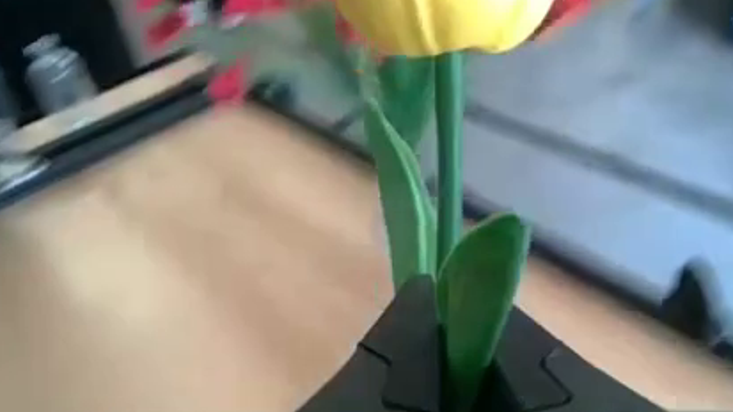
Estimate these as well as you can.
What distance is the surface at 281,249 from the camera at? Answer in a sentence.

The camera is 63.2 cm from the surface at 281,249.

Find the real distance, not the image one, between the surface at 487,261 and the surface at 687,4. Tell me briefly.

approx 356.5 cm

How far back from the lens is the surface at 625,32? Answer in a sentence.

The surface at 625,32 sits about 285.2 cm away.

